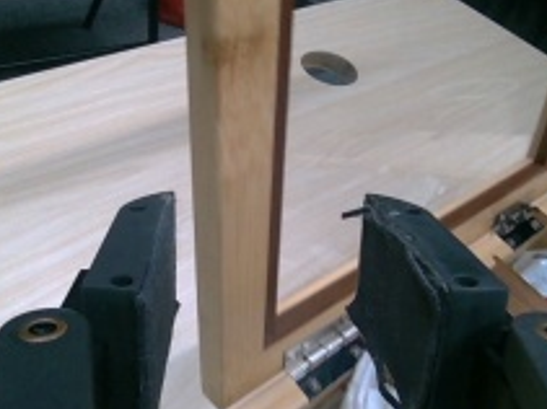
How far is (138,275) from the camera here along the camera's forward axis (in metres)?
0.08

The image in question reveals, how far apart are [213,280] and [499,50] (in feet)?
0.48

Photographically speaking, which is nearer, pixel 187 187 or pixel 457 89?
pixel 457 89

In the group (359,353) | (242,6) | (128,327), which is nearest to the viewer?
(128,327)

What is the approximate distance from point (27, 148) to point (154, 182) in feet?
0.27

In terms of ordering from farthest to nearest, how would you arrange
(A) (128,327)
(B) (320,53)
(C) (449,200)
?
(C) (449,200) → (B) (320,53) → (A) (128,327)

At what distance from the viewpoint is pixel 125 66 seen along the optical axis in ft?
1.38

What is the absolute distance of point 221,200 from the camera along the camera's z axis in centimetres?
14.0

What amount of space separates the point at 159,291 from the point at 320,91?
0.302 feet

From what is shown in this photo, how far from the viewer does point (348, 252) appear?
0.696ft

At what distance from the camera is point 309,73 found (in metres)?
0.15

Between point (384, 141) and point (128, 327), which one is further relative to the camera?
point (384, 141)

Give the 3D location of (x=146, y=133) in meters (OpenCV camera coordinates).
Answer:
(-0.086, -0.048, 0.375)

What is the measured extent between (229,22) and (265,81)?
1.9 cm

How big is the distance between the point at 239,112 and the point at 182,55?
33.8cm

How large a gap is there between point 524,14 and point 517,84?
32mm

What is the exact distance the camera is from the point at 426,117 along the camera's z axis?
8.23 inches

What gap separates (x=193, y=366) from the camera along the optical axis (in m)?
0.27

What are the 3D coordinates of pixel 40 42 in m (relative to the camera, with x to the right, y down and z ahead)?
(-0.594, -0.413, 1.387)

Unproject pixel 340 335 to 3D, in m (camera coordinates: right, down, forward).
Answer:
(0.025, 0.049, 0.214)

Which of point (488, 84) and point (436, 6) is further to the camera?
point (488, 84)

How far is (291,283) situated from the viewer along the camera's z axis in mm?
193

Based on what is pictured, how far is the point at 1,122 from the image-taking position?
34.7 cm
